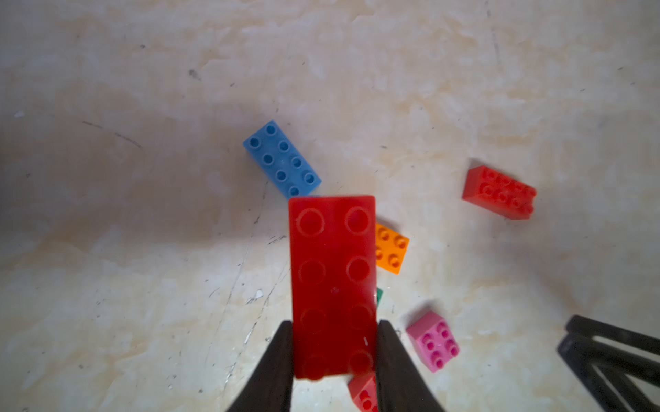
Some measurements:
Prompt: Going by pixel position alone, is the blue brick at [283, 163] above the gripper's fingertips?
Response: yes

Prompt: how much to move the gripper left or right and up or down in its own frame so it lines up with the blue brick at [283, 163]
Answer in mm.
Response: left 41 and up 30

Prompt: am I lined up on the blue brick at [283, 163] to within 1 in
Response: no

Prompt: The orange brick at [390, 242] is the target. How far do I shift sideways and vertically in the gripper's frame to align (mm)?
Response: right 49 and down 30

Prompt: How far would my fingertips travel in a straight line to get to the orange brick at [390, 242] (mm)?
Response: 116

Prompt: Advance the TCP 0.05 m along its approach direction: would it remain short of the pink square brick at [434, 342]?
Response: yes

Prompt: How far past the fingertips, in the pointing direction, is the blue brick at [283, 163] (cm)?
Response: 12.0

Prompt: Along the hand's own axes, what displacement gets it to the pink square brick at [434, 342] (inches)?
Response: right 3.3, down 3.8 and forward 2.4

